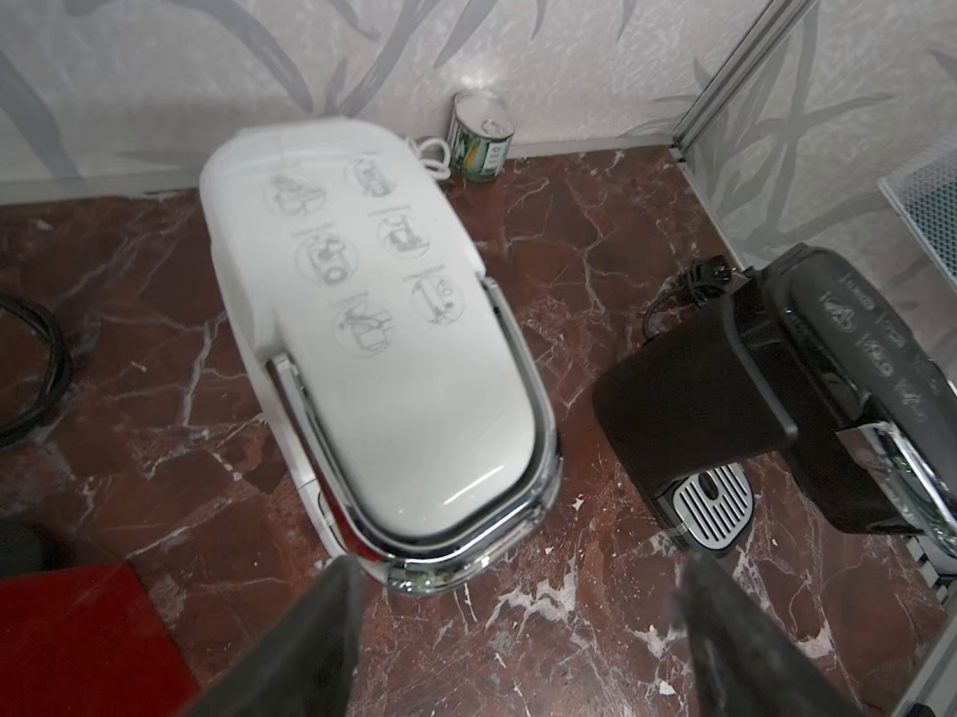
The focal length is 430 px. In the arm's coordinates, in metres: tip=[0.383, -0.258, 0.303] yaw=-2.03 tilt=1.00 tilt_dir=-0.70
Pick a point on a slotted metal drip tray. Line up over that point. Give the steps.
Slotted metal drip tray: pixel (714, 516)
Going straight down, the gripper lands at: (454, 575)
Offset right in the picture ≈ 0.309 m
Offset up in the picture ≈ 0.049 m
Picture right, in the arm's axes = (cos(yaw), sin(yaw)) = (cos(-2.03), sin(-2.03)) = (-0.443, -0.896)
Picture up, in the arm's axes = (-sin(yaw), cos(yaw)) = (0.896, -0.443)
Move = offset right · picture right + offset up · picture up = 0.309 · (-0.443, -0.896) + 0.049 · (0.896, -0.443) = (-0.093, -0.299) m
New position = tip + move = (0.383, -0.258) + (-0.093, -0.299) = (0.290, -0.557) m
Distance to move = √((-0.093)² + (-0.299)²) = 0.313 m
Lined up already (within 0.02 m)? 0.313 ≥ 0.02, so no
